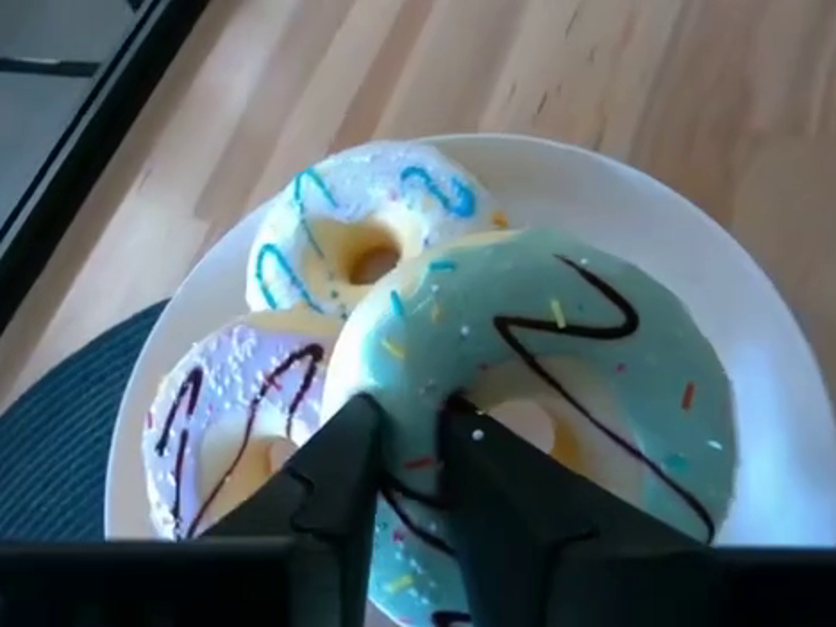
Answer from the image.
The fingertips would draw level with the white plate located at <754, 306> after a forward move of 4 cm.
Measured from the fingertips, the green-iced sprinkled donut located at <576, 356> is 3 cm away.
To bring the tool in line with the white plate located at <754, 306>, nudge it right.
